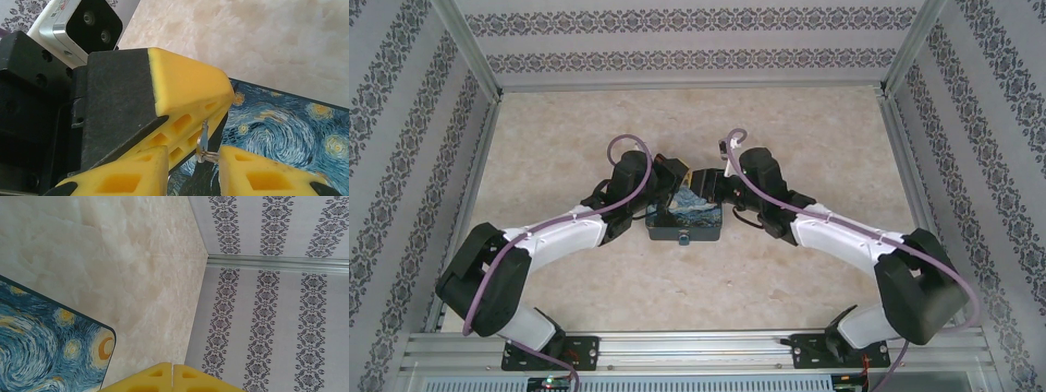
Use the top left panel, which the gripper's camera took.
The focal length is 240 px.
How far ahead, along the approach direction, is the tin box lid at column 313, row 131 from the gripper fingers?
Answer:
5.5 centimetres
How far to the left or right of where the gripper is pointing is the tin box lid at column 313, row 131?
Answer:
Right 8.1 centimetres
